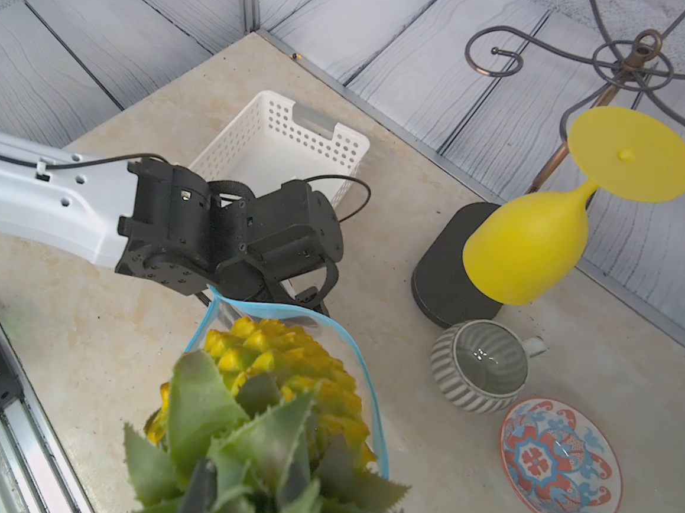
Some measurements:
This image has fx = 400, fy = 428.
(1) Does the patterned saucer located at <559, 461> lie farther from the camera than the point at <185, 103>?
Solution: No.
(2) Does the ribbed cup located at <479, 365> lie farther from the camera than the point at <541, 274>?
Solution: Yes.
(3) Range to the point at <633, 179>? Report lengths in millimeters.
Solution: 305 mm.
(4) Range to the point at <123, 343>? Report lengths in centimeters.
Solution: 50.7 cm.
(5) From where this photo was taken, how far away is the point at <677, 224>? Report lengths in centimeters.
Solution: 59.1 cm.
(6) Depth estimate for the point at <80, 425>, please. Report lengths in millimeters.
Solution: 456 mm.
